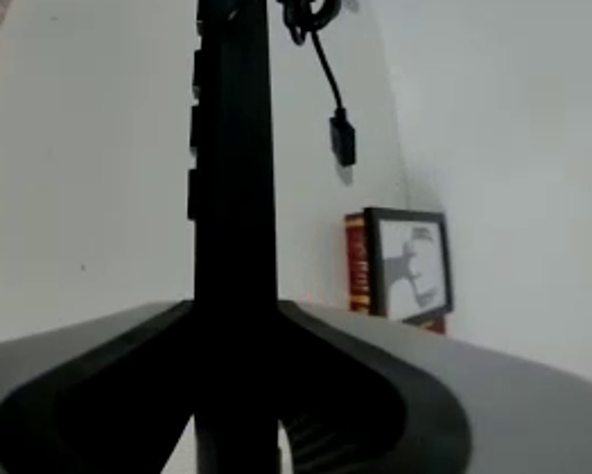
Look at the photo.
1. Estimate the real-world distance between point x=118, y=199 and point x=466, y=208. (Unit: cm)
48.3 centimetres
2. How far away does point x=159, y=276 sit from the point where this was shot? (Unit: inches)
11.1 inches
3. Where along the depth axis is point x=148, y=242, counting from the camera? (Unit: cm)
27.4 centimetres
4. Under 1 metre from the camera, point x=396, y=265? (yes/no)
yes
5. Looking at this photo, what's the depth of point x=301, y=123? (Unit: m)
0.418 metres
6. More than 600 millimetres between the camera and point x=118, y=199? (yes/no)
no
